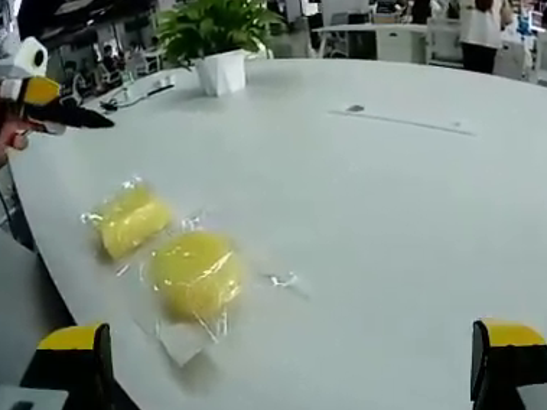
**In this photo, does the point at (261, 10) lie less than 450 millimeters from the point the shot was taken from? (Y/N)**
N

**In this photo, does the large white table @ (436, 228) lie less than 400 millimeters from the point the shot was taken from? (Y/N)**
Y

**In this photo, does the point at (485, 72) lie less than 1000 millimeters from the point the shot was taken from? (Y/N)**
N

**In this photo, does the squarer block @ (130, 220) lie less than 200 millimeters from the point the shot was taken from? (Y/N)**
N

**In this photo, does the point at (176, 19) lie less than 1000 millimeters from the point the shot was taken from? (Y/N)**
Y

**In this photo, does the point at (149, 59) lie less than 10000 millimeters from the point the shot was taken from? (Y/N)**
Y

